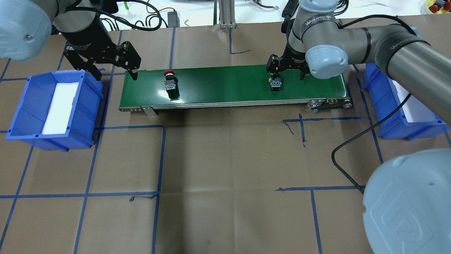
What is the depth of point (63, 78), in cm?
95.4
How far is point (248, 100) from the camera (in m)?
0.845
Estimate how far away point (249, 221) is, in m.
0.743
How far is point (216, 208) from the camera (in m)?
0.768
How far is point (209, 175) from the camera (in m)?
0.809
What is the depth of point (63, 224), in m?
0.771
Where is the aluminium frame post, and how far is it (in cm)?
(227, 10), 98.7 cm
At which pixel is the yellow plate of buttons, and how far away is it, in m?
(435, 6), 1.125 m
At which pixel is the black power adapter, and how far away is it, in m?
(173, 20), 1.209 m
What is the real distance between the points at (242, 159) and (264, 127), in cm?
14.0
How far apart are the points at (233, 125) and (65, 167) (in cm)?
60.3
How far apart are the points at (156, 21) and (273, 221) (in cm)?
105.5
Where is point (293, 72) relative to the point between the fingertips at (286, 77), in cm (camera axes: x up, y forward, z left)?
2.8, 5.8, -3.8
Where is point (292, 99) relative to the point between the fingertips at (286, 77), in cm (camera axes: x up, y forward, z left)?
-6.9, 2.4, -2.5
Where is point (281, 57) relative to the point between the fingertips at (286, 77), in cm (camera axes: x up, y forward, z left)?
4.0, -9.0, 3.6
